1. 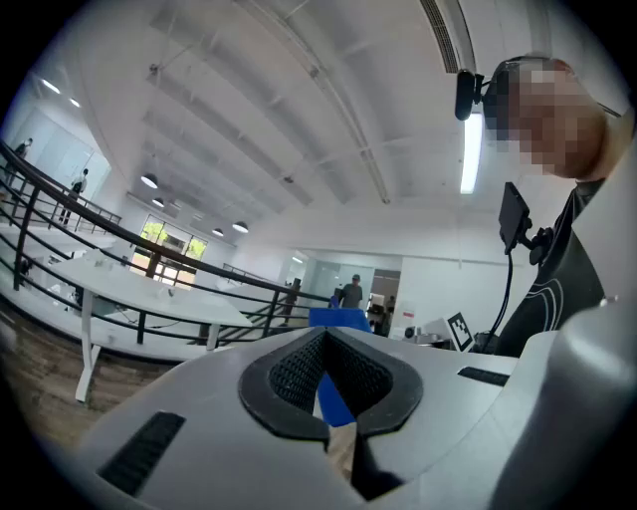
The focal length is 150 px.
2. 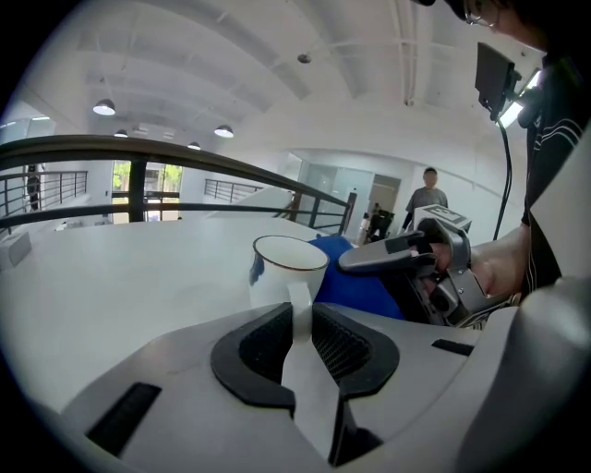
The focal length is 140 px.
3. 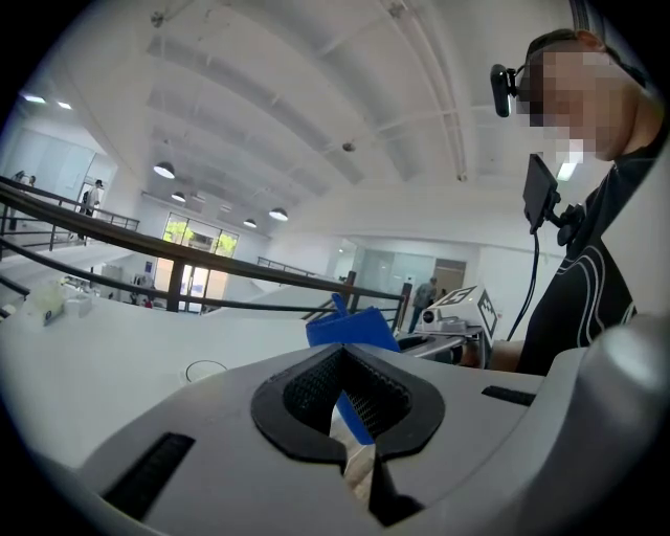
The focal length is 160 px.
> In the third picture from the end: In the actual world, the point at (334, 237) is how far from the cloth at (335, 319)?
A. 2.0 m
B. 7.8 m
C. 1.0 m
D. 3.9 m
D. 3.9 m
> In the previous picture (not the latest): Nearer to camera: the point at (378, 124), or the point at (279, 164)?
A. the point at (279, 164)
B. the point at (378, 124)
B. the point at (378, 124)
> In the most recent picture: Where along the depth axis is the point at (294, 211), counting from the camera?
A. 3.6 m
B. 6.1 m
B. 6.1 m
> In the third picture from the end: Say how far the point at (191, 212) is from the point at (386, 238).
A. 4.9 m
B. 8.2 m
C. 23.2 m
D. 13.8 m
B. 8.2 m
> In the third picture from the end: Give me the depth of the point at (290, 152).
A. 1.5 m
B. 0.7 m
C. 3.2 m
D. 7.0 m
C. 3.2 m
